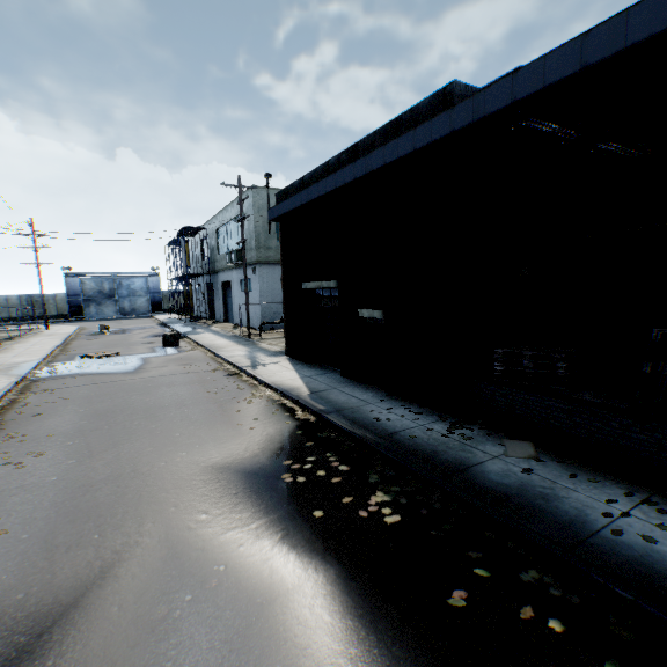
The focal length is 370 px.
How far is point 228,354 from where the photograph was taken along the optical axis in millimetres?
17727

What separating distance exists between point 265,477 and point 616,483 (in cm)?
552

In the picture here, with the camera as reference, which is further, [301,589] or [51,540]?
[51,540]

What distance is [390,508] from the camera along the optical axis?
5.45 metres

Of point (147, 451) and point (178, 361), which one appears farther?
point (178, 361)

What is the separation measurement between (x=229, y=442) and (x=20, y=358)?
17387 mm

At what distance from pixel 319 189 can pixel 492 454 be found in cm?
778

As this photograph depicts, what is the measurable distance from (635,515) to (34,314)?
60.2 meters

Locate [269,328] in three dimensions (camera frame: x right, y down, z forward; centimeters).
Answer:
(-472, -36, 2679)

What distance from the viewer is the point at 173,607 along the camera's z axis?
3808mm

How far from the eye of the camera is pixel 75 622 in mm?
3647

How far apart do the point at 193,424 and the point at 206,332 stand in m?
19.4

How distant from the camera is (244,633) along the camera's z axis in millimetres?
3497

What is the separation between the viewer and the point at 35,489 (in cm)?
622

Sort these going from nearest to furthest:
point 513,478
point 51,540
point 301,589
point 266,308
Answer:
1. point 301,589
2. point 51,540
3. point 513,478
4. point 266,308

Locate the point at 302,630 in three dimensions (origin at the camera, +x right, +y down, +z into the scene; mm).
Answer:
(-303, 2868, 3524)

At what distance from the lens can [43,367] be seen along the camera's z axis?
16.9 m

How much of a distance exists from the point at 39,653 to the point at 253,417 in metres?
6.26

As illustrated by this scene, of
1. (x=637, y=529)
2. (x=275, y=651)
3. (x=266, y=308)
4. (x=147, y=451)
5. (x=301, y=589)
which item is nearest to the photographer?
(x=275, y=651)

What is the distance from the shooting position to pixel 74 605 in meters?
3.86

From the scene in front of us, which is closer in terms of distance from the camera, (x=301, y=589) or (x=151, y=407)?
(x=301, y=589)

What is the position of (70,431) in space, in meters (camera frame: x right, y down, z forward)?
(-6.44, 2.39, 8.87)

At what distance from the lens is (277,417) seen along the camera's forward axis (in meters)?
9.46
